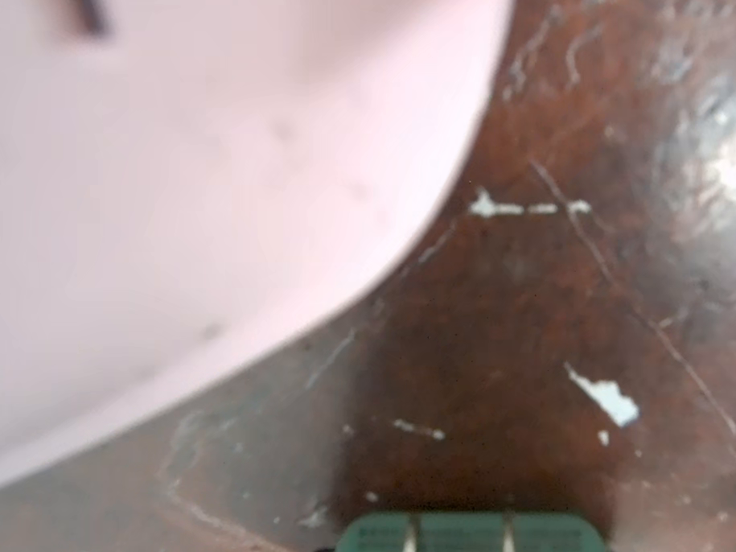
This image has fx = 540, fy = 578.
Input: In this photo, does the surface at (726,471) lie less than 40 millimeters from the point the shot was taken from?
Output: No.
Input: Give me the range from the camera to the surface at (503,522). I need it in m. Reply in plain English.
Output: The camera sees the surface at (503,522) at a depth of 0.080 meters.
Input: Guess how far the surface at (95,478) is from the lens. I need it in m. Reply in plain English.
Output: The camera is separated from the surface at (95,478) by 0.106 meters.
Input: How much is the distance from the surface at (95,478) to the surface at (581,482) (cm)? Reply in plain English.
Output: The real-world distance between the surface at (95,478) and the surface at (581,482) is approximately 8.3 centimeters.
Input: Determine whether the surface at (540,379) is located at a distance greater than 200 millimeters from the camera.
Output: No.
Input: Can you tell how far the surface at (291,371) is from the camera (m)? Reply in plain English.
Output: The surface at (291,371) is at a depth of 0.082 meters.
